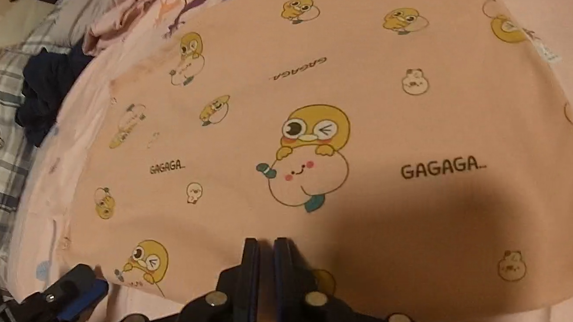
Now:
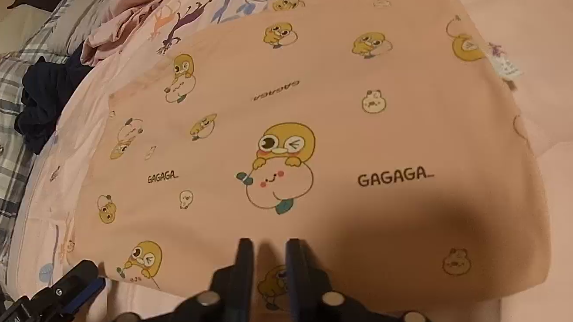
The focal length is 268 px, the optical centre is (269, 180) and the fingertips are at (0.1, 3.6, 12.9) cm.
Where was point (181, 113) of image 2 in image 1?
[188, 96]
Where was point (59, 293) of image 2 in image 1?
[51, 299]
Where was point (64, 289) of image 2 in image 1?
[56, 295]
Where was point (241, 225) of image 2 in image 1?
[261, 224]
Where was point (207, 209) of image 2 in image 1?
[220, 204]
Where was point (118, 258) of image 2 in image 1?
[117, 259]
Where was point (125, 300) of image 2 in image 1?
[125, 306]
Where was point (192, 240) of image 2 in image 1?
[202, 241]
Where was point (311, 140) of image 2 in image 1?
[345, 125]
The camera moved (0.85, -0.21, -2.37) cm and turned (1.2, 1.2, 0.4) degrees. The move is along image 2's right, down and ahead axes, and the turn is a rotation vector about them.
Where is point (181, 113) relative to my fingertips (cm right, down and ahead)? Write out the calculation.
Same point in image 1: (188, 96)
Lens distortion: too large to triangulate
Depth by eye ~ 20.1 cm
Right of the camera ~ -7.0 cm
Down from the camera ~ -5.4 cm
From the fingertips = (right, down, depth) - fingertips = (-7.0, -5.4, 20.1) - (0.1, 3.6, 12.9) = (-7.1, -9.0, 7.2) cm
Would closing now pinch that exact spot? no
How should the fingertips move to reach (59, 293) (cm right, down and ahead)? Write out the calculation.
Same point in image 1: (51, 299)
Lens distortion: too large to triangulate
Depth by eye ~ 13.4 cm
Right of the camera ~ -15.0 cm
Down from the camera ~ 8.1 cm
From the fingertips = (right, down, depth) - fingertips = (-15.0, 8.1, 13.4) - (0.1, 3.6, 12.9) = (-15.1, 4.5, 0.5) cm
Would closing now pinch that exact spot? no
